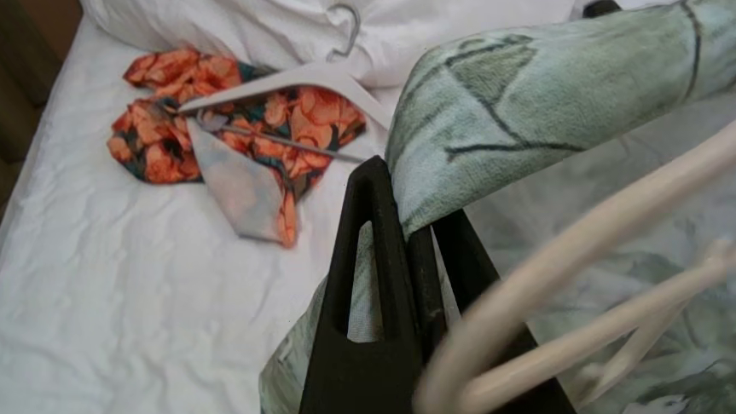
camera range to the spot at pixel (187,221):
777 mm
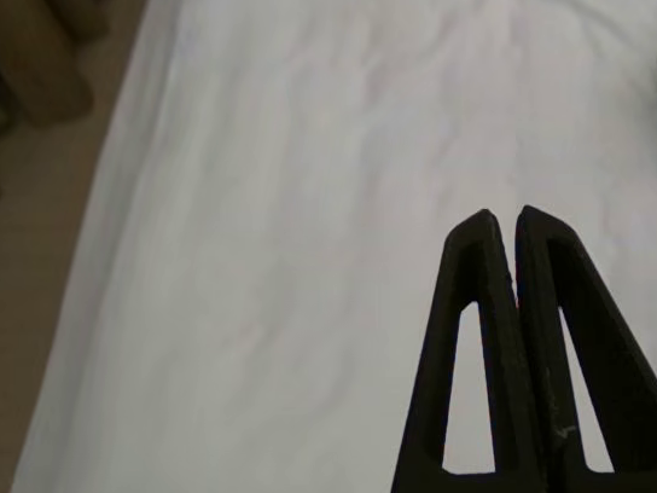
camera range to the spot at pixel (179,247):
627 mm
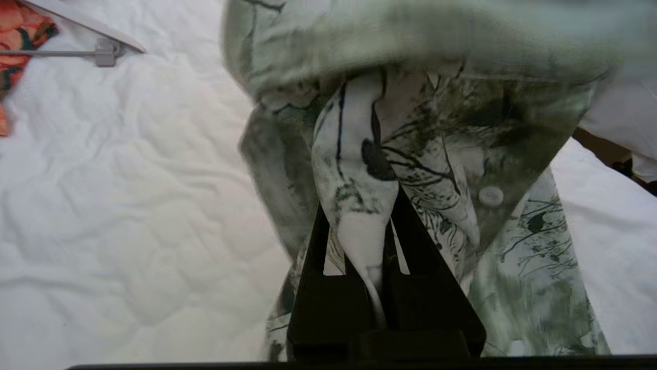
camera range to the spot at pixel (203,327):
356 mm
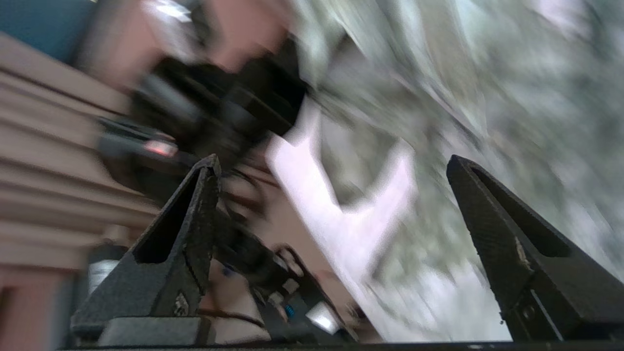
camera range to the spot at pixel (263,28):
1596 mm
